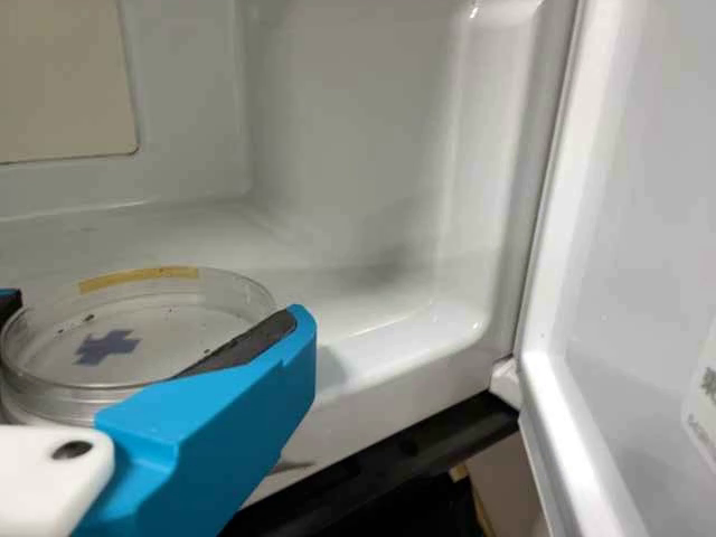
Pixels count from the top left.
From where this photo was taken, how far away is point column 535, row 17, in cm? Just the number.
15.2
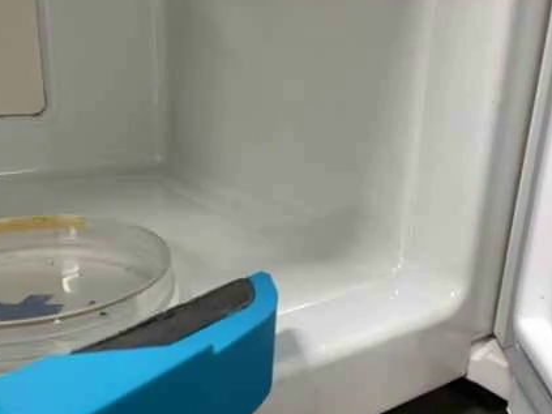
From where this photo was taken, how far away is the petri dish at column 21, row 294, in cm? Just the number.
18.7
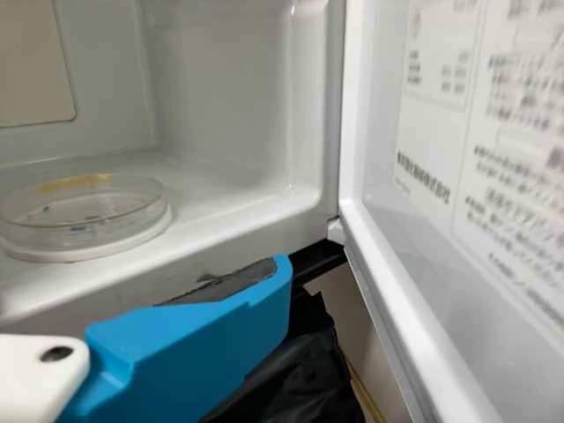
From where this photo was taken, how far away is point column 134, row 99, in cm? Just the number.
38.6
